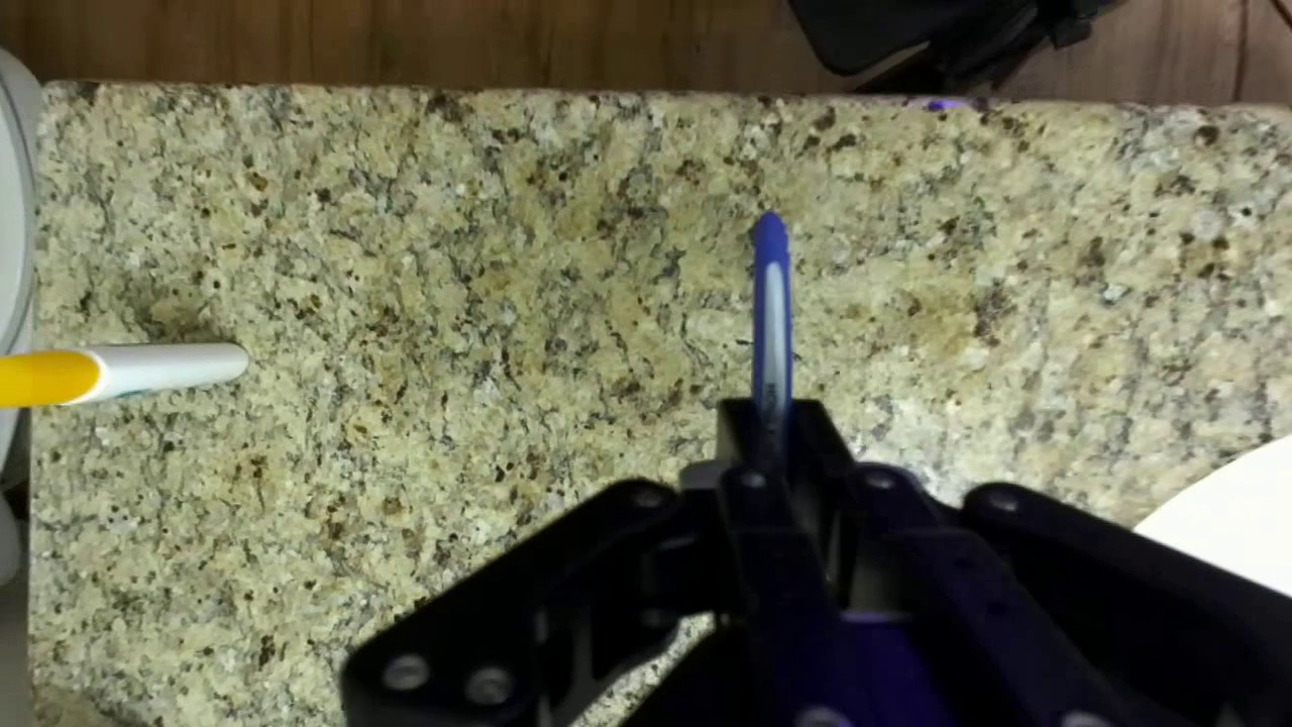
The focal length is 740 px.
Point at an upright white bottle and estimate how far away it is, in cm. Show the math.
Pixel: (173, 370)
Opposite edges: (121, 345), (125, 395)
Span in pixels = sqrt((125 - 121)**2 + (395 - 345)**2) = 50 px
True span ~ 2.1 cm
Depth = focal length * true span / span in pixels = 740 * 2.1 / 50 = 31.1 cm
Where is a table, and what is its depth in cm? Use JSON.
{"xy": [454, 252], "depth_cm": 35.9}
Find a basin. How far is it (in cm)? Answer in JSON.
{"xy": [1237, 530], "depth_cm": 30.3}
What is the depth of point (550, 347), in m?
0.353
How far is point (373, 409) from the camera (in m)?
0.372
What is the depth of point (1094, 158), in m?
0.304
